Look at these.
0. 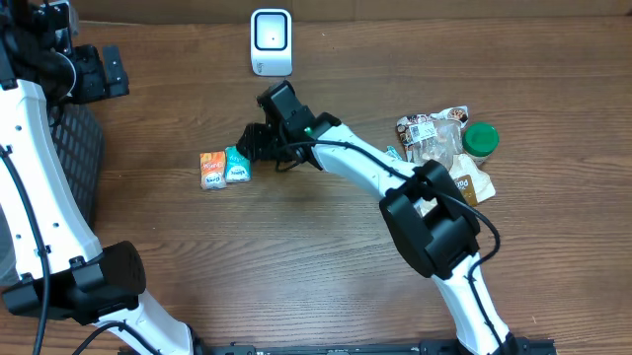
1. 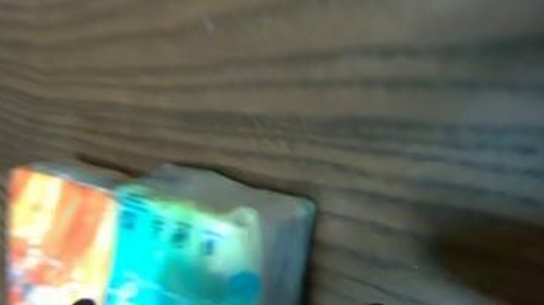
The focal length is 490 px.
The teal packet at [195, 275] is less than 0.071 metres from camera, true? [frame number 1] No.
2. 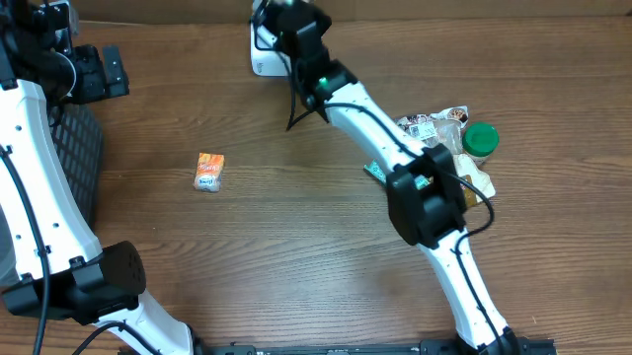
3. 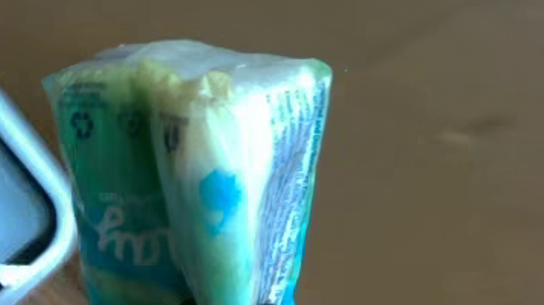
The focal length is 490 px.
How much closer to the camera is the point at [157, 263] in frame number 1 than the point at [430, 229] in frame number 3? 0.096 metres.
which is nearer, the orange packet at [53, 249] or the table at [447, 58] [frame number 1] The table.
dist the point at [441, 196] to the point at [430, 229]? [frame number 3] 0.017 metres.
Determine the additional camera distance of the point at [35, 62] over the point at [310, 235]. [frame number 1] 0.066 metres.
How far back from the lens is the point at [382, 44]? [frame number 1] 0.117 metres.
